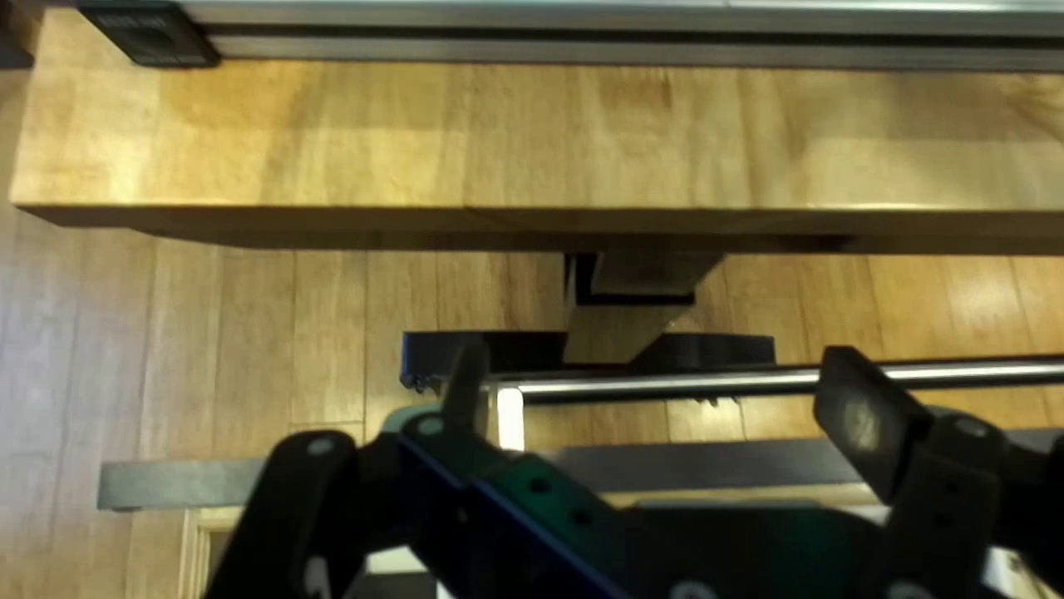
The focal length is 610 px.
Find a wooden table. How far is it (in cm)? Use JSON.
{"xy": [498, 142], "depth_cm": 26.3}
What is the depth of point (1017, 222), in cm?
26.4
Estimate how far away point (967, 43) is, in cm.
25.3
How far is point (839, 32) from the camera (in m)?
0.247
